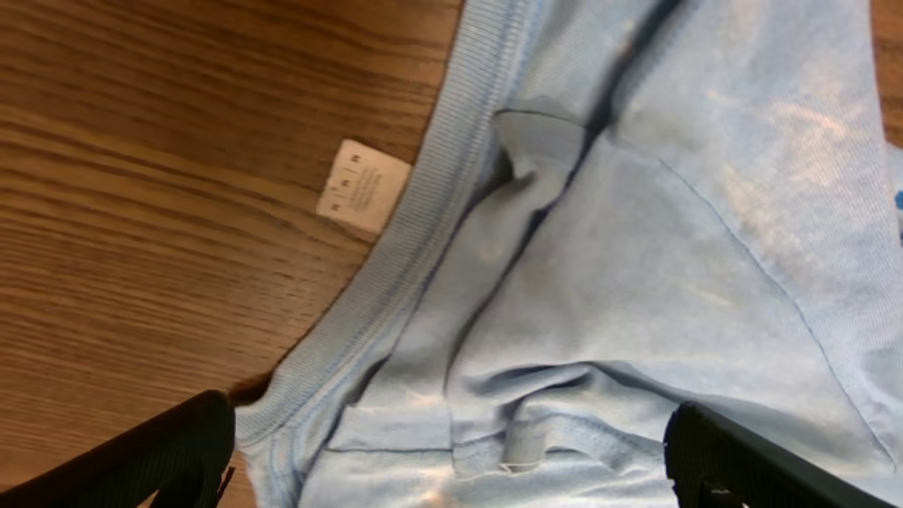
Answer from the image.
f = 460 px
Before I do anything, I need to know how wide the white label is.
For the white label, the width is 22 mm.
please estimate depth for the cloth near <666, 273>
From the lens, the cloth near <666, 273> is about 147 mm away.
distance the white label near <368, 177> and the cloth near <666, 273>
The direct distance between the white label near <368, 177> and the cloth near <666, 273> works out to 100 mm.
Give me the range from the camera to the white label.
In this image, the depth of the white label is roughly 146 mm.
